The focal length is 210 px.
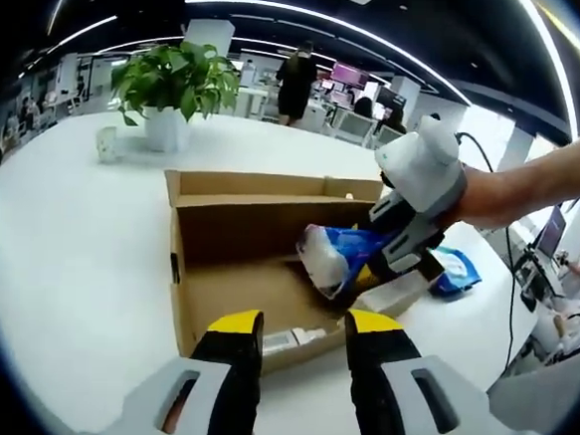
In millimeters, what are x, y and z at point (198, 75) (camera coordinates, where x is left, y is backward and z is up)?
(223, -379, 333)

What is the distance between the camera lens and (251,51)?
187.71 inches

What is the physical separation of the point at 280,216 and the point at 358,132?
264.0 centimetres

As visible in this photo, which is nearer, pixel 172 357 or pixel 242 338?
pixel 242 338

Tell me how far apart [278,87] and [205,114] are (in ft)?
8.611

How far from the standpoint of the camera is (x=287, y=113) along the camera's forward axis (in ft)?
8.763

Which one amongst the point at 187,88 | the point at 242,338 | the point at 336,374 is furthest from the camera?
the point at 187,88

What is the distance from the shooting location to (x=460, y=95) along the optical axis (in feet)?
11.325

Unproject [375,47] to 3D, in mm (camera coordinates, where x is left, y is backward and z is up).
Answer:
(-2037, -3667, 4318)

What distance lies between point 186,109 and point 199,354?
443 mm

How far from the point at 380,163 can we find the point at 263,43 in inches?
263.85

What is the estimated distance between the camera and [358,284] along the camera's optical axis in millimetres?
220

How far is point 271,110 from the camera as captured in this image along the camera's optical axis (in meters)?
2.864

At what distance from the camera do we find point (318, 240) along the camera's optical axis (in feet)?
0.778

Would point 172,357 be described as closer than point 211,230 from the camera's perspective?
Yes

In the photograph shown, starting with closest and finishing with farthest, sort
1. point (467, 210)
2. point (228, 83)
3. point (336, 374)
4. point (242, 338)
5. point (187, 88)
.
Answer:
point (242, 338) → point (467, 210) → point (336, 374) → point (187, 88) → point (228, 83)

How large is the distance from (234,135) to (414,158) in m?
0.678

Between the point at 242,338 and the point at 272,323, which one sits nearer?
the point at 242,338

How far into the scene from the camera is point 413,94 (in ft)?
16.452

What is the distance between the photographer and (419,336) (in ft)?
0.720

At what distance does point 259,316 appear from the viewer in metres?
0.105

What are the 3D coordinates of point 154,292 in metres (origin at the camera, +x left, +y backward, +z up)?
(0.160, -0.198, -0.085)

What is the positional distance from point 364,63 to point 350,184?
690.8cm
